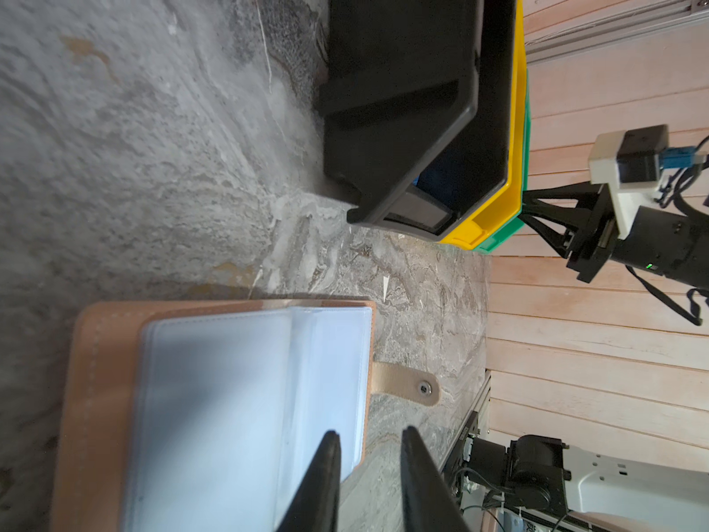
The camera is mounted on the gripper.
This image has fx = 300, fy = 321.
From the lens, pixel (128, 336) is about 3.3 in away.
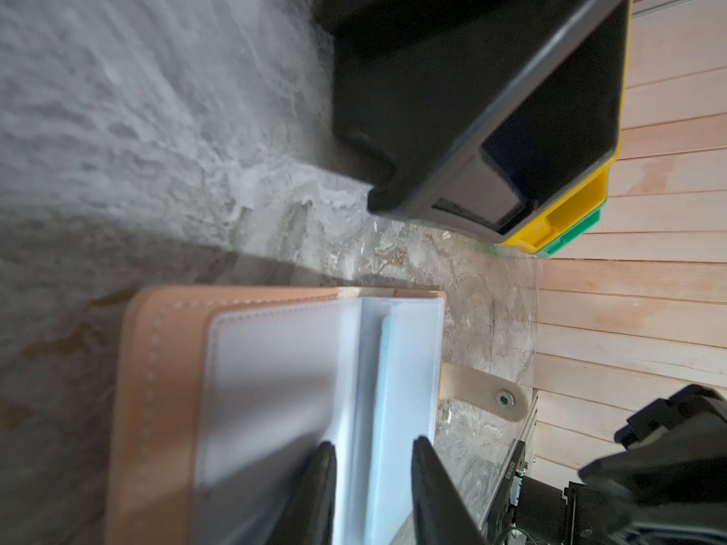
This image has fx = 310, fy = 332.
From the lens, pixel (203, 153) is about 2.8 in away.
